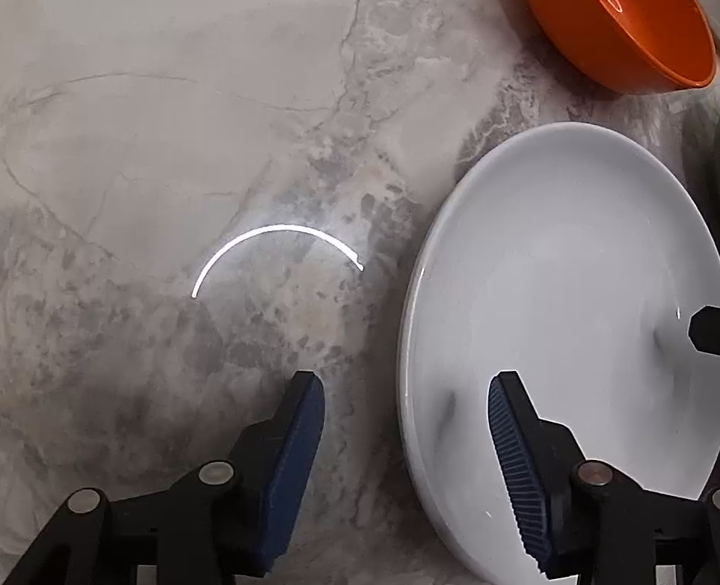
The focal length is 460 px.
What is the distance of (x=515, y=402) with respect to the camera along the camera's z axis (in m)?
0.101

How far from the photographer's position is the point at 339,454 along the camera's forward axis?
13.4 centimetres

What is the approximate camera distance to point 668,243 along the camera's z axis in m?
0.172

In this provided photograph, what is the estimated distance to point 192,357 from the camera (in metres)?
0.123

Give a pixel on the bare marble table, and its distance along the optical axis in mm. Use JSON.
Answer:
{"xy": [84, 103], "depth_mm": 117}

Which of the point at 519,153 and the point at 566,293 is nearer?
the point at 519,153

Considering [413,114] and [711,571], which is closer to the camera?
[711,571]

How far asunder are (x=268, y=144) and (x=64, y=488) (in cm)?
12.0

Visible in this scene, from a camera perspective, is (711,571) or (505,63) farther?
(505,63)

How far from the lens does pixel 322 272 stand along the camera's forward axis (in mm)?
137

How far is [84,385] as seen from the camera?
0.367ft

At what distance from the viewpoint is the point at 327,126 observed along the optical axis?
14.1 cm

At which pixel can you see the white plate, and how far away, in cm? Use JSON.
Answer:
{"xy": [562, 304], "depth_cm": 16.0}

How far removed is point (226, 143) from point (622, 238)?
0.154m

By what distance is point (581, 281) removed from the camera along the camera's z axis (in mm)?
163

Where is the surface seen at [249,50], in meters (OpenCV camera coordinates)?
(-0.038, -0.078, 0.135)

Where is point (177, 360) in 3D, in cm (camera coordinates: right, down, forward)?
(-5.1, 1.9, 12.1)

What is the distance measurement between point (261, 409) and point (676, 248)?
0.182 metres

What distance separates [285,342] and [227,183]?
0.160 ft
